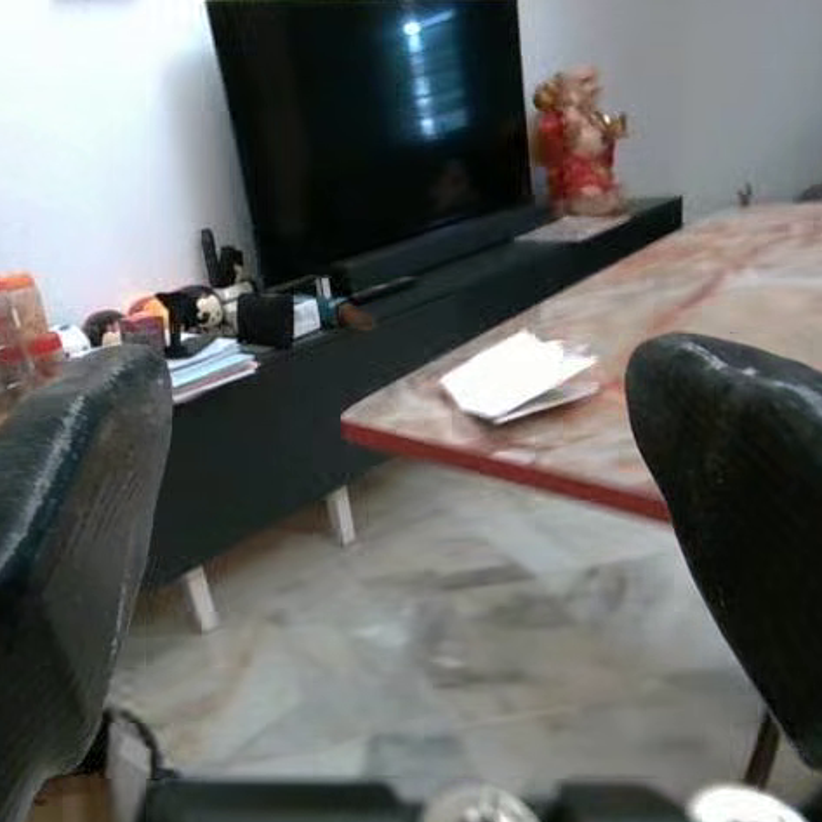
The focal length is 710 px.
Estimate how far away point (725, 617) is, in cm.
8.2
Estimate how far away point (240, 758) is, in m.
1.157
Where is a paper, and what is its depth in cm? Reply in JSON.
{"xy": [504, 377], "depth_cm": 52.2}
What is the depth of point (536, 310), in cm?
74.3
